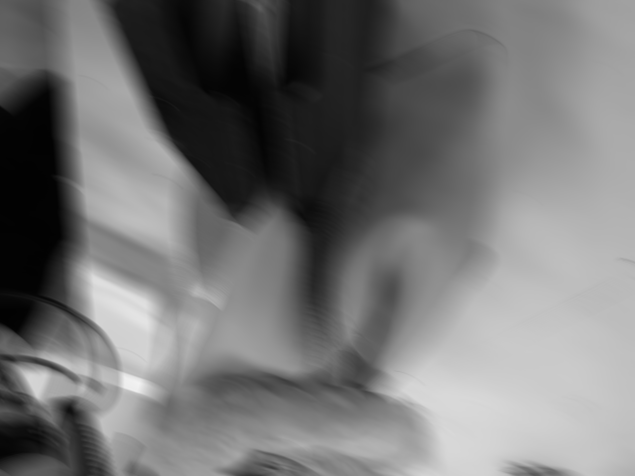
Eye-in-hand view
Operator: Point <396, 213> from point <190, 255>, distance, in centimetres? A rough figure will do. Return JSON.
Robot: {"value_cm": 7}
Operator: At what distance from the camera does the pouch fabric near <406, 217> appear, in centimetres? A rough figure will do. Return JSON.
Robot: {"value_cm": 9}
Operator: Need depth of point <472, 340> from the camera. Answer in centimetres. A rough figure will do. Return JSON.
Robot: {"value_cm": 35}
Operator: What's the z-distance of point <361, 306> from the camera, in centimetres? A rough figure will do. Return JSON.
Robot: {"value_cm": 9}
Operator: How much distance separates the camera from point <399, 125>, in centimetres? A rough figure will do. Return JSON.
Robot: {"value_cm": 10}
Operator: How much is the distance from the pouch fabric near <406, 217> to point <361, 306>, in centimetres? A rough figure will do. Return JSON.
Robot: {"value_cm": 2}
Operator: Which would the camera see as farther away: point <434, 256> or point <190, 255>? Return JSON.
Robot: {"value": "point <190, 255>"}
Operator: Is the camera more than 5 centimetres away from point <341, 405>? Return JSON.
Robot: {"value": true}
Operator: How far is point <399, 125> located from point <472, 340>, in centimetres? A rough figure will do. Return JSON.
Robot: {"value_cm": 30}
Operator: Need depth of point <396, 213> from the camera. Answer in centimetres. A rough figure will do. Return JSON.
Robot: {"value_cm": 9}
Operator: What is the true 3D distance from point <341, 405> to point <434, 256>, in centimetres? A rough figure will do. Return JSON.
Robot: {"value_cm": 5}
